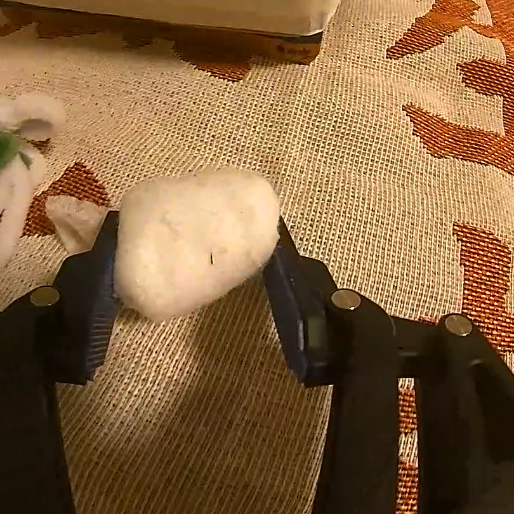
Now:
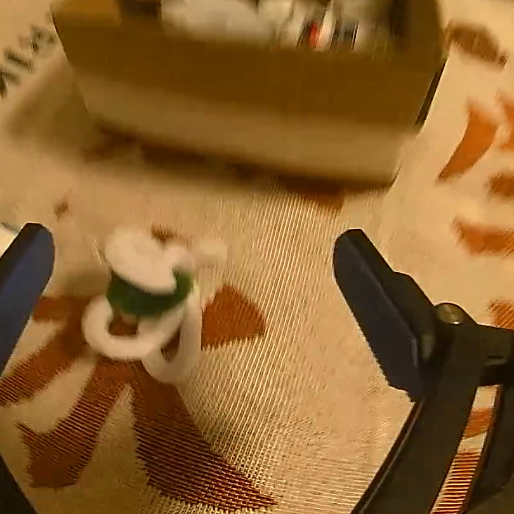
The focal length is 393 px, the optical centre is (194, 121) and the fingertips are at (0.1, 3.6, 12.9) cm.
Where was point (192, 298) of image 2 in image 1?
[20, 167]
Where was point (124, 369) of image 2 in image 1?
out of view
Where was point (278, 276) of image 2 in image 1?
[142, 151]
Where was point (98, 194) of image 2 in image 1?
out of view
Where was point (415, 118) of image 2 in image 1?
out of view
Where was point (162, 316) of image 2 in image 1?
out of view
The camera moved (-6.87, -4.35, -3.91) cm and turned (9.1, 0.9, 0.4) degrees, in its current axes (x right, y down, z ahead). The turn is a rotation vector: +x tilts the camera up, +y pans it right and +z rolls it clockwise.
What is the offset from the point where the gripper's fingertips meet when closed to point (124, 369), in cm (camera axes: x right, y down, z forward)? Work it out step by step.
Same point in image 1: out of view, so can't triangulate
Depth ≈ 16.3 cm
Right of the camera ≈ -3.4 cm
Down from the camera ≈ 12.2 cm
Offset = (right, down, depth) - fingertips = (-3.4, 12.2, 16.3) - (0.1, 3.6, 12.9) = (-3.5, 8.6, 3.4) cm
Between the fingers? no
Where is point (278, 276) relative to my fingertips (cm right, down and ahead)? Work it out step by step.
Same point in image 1: (142, 151)
Lens distortion: large, but it has little effect on this depth
Without the rotation = (142, 151) rotated by (-9.1, -0.9, -0.4) degrees = (135, 216)
Parallax in x = 135 - 278 = -143 px
Pixels from centre = 135 - 194 = -59 px
Depth = (focal length * move right - pixels from centre * move ahead) / parallax = (393 * (-6.87) - (-59) * (-3.91)) / (-143) = (-2699.91 - 230.69) / (-143) = -2930.6 / (-143) = 20.5 cm
Right of the camera ≈ 4.7 cm
Down from the camera ≈ 8.7 cm
Offset = (right, down, depth) - fingertips = (4.7, 8.7, 20.5) - (0.1, 3.6, 12.9) = (4.6, 5.1, 7.6) cm
Between the fingers? no
